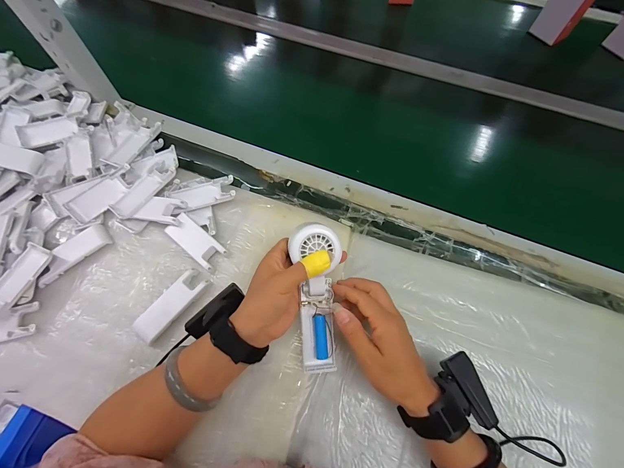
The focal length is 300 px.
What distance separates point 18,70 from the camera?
0.57 metres

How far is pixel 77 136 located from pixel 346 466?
608 millimetres

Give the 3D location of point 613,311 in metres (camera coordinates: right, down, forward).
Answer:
(0.391, 0.100, 0.391)

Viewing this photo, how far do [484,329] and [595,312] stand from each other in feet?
0.48

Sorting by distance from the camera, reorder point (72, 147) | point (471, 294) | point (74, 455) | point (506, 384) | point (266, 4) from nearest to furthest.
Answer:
point (74, 455) → point (506, 384) → point (471, 294) → point (72, 147) → point (266, 4)

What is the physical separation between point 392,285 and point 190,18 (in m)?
1.17

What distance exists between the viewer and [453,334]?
1.290ft

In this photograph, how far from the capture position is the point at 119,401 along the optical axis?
0.30 meters

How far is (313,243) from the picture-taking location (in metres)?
0.33

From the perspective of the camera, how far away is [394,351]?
0.968 feet

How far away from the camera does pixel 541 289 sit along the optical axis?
1.360 ft

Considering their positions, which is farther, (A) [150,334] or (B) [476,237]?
(B) [476,237]

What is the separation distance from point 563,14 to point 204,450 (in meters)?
0.97

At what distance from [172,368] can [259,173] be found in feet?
1.01

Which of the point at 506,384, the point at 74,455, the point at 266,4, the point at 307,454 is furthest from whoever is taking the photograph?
the point at 266,4

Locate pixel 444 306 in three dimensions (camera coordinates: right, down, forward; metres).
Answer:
(0.179, 0.097, 0.406)

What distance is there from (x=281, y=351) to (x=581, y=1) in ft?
2.76

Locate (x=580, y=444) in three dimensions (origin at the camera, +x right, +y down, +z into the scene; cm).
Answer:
(30.0, 23.5, 33.7)

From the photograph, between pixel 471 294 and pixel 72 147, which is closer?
pixel 471 294

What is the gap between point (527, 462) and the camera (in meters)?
0.33

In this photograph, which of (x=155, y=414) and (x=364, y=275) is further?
(x=364, y=275)

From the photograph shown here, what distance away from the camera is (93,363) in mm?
373

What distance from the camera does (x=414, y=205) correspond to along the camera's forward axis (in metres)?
0.48
